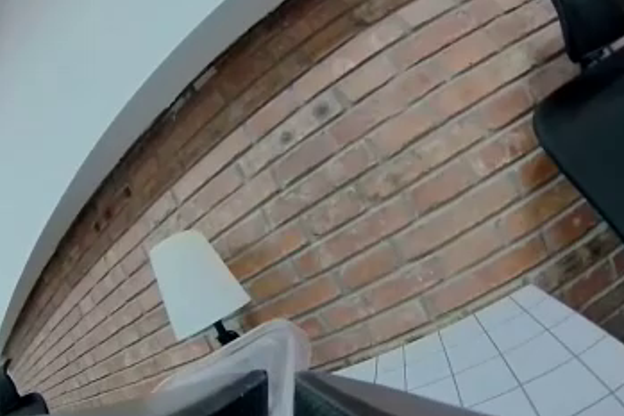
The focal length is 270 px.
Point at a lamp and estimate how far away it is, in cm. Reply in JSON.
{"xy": [197, 286], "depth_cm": 45.8}
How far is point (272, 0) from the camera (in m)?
0.42
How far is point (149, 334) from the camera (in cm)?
74.6
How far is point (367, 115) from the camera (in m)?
0.45
